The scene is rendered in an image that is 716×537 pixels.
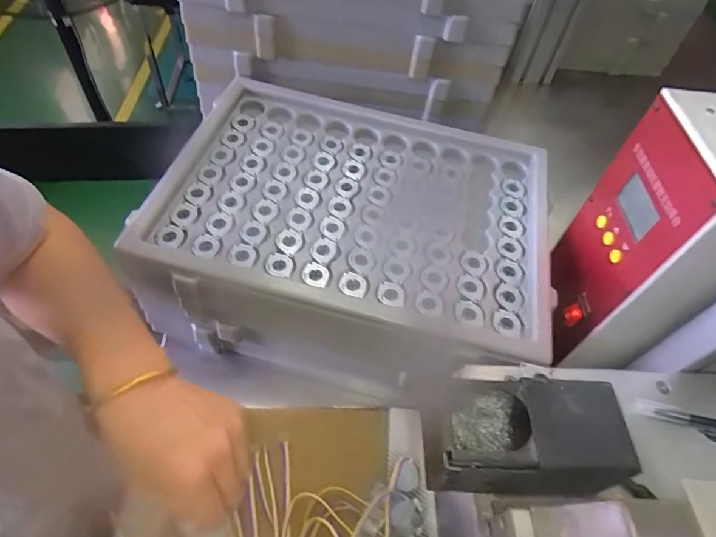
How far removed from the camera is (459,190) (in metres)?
0.514

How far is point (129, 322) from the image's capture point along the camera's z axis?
32.3 centimetres

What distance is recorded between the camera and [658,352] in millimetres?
380

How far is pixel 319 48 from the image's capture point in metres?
0.555

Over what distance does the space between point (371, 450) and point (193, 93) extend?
2.281 meters

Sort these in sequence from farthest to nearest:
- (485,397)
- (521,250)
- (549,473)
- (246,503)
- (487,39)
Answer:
1. (487,39)
2. (521,250)
3. (246,503)
4. (485,397)
5. (549,473)

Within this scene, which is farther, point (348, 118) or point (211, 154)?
point (348, 118)

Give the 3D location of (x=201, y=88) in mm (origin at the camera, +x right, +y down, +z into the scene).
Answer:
(-212, -243, 605)

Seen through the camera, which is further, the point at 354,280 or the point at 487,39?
the point at 487,39

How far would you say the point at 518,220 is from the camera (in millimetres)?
485

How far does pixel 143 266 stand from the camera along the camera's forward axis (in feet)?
1.349

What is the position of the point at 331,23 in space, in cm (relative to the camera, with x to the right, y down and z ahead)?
(-3.1, -28.8, 52.4)

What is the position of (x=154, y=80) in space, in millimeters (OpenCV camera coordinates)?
(-918, -848, 2016)

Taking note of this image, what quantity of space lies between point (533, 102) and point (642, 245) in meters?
0.680

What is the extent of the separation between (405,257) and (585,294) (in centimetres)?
17.5

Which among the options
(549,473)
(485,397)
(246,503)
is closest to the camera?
(549,473)

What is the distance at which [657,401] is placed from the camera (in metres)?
0.345

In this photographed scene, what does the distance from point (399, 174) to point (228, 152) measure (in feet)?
0.639

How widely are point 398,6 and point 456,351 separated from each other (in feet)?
1.265

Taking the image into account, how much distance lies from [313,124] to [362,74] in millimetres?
98

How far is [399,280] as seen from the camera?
42.2 centimetres

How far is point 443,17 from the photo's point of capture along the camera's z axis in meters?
0.527

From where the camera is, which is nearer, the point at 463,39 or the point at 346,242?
the point at 346,242
